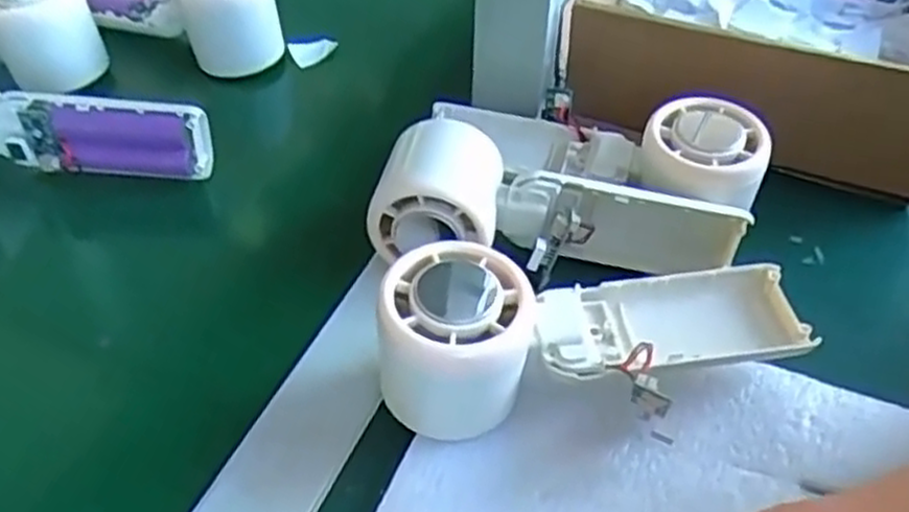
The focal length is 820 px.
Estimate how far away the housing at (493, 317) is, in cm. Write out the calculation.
Edges: (380, 395), (821, 340)
Real size: about 17.1 cm
Size in pixels = sqrt((821 - 380)^2 + (395 - 340)^2) = 444 px
Distance from the camera = focal length * real size / size in pixels = 820 * 17.1 / 444 = 31.6 cm
